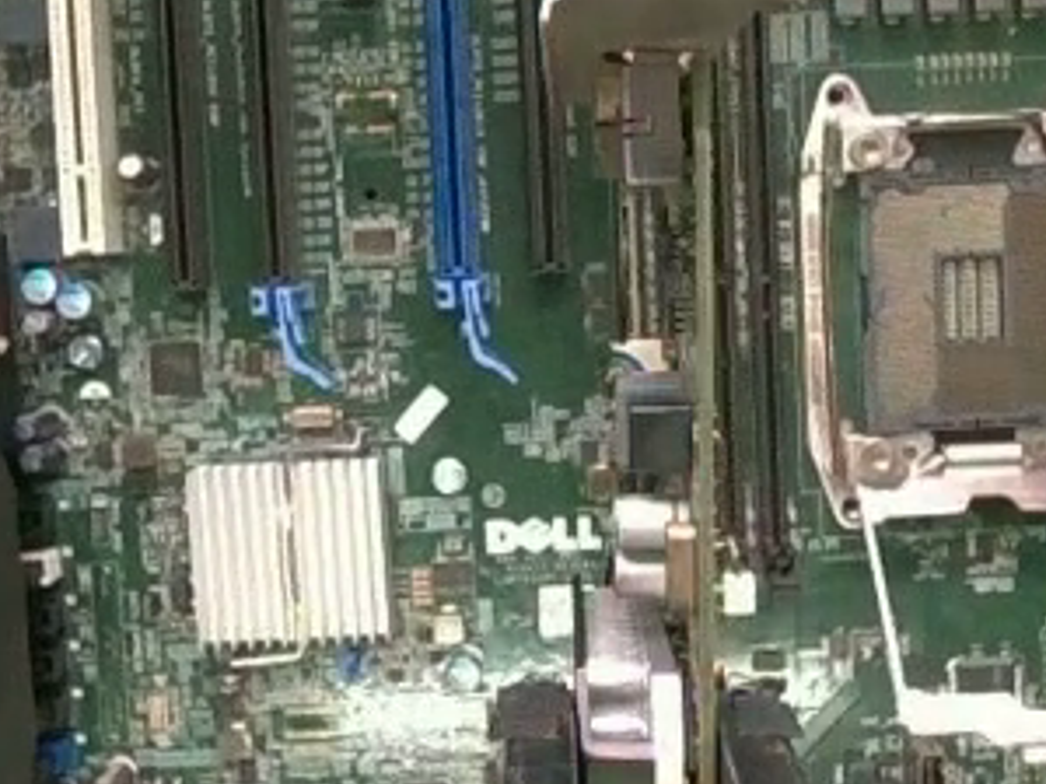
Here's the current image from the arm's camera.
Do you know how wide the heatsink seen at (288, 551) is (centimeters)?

4.5 centimeters

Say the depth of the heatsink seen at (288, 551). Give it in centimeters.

31.5 centimeters

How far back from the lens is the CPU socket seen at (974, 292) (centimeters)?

31.6 centimeters

